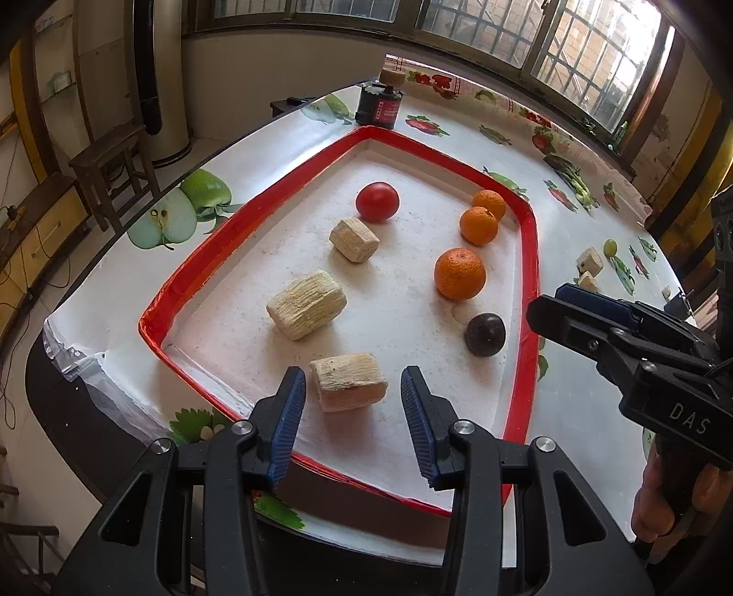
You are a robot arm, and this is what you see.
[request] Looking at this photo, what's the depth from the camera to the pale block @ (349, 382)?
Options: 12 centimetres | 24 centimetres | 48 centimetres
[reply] 12 centimetres
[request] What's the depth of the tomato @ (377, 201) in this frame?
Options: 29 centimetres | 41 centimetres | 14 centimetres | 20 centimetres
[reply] 20 centimetres
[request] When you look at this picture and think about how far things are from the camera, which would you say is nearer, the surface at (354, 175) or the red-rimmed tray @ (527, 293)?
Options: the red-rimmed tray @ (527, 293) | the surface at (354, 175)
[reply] the red-rimmed tray @ (527, 293)
